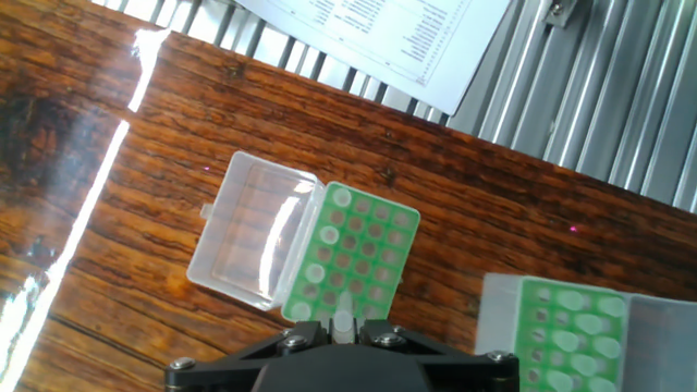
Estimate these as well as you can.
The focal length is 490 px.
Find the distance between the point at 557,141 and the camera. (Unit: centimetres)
Approximately 57.3 cm.

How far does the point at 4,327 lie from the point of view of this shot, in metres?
Depth: 0.539 m.

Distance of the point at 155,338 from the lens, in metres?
Maybe 0.540 m.

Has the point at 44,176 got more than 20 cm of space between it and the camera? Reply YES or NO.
YES

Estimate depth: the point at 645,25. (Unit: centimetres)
59.0 cm or so.

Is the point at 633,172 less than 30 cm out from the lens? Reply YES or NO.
NO

